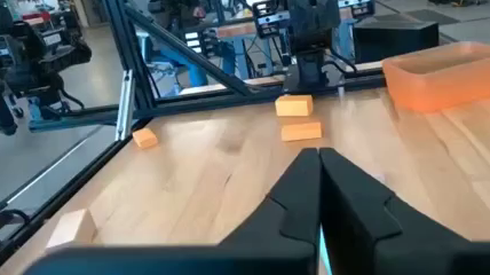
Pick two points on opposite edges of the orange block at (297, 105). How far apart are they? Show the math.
Actual size ≈ 6.4 cm
Opposite edges: (276, 105), (311, 105)
Apparent size = 311 - 276 = 35 px
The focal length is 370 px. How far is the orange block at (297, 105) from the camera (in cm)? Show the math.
Depth = focal length · actual size / apparent size = 370 · 6.4 / 35 = 67.7 cm
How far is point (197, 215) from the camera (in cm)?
42.9
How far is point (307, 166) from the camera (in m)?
0.091
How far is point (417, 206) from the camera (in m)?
0.381
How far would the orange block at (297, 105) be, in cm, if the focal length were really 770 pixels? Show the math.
Depth = focal length · actual size / apparent size = 770 · 6.4 / 35 = 140.8 cm
